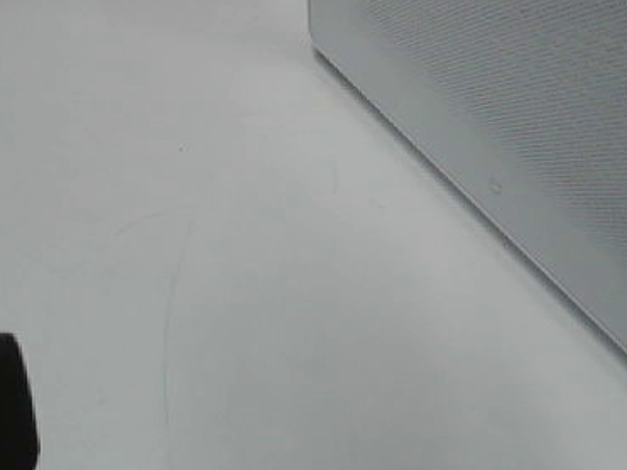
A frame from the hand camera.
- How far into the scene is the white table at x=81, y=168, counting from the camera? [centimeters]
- 49.3 cm
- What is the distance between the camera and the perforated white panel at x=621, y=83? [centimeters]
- 32.1 cm
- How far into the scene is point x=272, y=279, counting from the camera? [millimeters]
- 440 mm
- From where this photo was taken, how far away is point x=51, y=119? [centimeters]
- 51.9 cm
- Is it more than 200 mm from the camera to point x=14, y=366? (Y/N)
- N
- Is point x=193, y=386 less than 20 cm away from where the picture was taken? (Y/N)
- N
